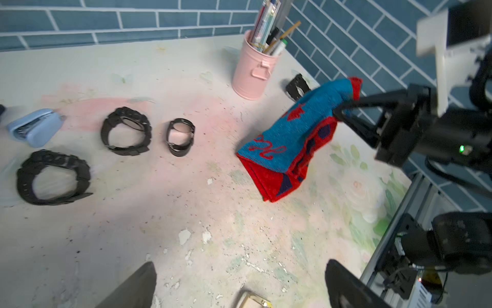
(1) Which way should the camera pan to bring the blue stapler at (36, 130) to the middle of the frame: right or left?
Solution: Left.
(2) Scanning the image from right to left, would you reach the chunky black watch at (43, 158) before or after the gripper?
Solution: After.
(3) If only the gripper can be moved, which way, left or right, should it go in the camera image to line up with the chunky black watch?
Solution: Left.
